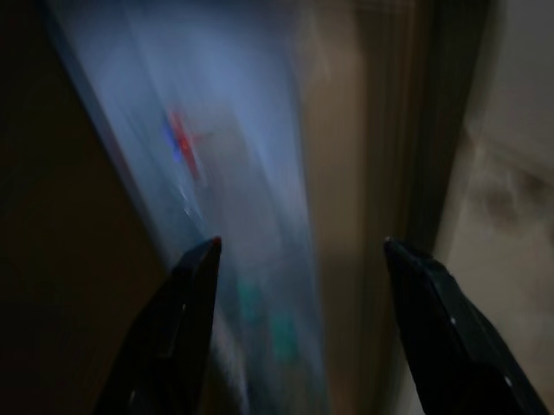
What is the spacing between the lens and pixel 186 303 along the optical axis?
81mm
